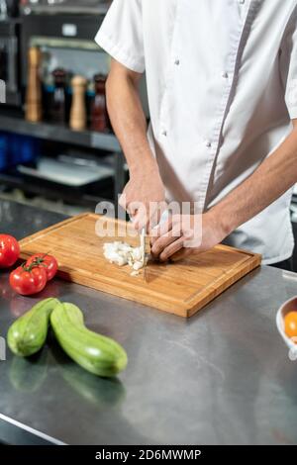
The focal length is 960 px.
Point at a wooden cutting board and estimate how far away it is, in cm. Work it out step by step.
Pixel: (159, 277)
Opposite edges: (21, 241), (231, 285)
Size in the image = sqrt((231 - 21)^2 + (285 - 241)^2) = 215 px
Actual size ≈ 42.8 cm
Distance from the camera = focal length * actual size / size in the image = 960 * 42.8 / 215 = 191.1 cm
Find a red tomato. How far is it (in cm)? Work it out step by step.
Pixel: (28, 280)
Opposite edges: (9, 282), (47, 279)
Size in the image = sqrt((47 - 9)^2 + (282 - 279)^2) = 38 px
Actual size ≈ 7.1 cm
Distance from the camera = focal length * actual size / size in the image = 960 * 7.1 / 38 = 179.4 cm
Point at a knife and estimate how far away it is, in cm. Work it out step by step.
Pixel: (145, 249)
Opposite edges: (145, 228), (146, 278)
Size in the image = sqrt((146 - 145)^2 + (278 - 228)^2) = 50 px
Actual size ≈ 10.5 cm
Distance from the camera = focal length * actual size / size in the image = 960 * 10.5 / 50 = 201.6 cm
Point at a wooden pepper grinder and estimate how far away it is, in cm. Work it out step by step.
Pixel: (34, 86)
Opposite edges: (34, 46), (34, 122)
Size in the image = 122 - 46 = 76 px
Actual size ≈ 26.0 cm
Distance from the camera = focal length * actual size / size in the image = 960 * 26.0 / 76 = 328.4 cm
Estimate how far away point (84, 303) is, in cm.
180.6
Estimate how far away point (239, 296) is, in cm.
185.8
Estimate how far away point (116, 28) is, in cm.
221.1
